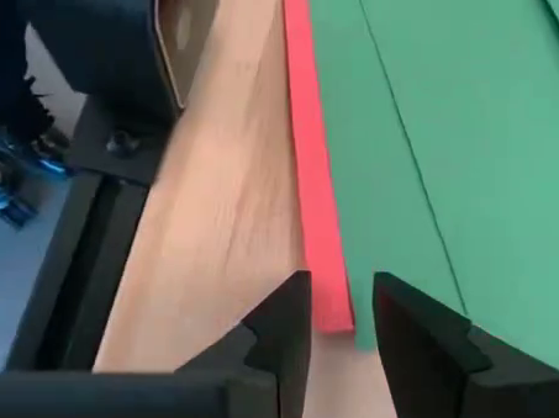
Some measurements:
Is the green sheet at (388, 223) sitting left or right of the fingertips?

right

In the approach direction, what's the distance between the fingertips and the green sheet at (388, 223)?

2.6 centimetres

